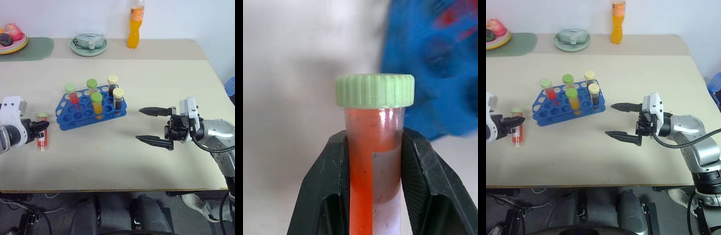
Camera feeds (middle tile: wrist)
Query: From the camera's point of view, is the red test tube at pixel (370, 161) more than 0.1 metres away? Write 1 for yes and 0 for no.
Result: 0
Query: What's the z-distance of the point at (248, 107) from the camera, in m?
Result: about 0.134 metres
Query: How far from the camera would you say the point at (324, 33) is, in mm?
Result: about 162 millimetres
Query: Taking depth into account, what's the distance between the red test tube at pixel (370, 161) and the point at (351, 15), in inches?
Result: about 5.6 inches
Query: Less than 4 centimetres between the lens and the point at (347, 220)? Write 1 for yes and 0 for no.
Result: 0
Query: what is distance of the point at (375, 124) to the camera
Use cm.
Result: about 7.6 centimetres
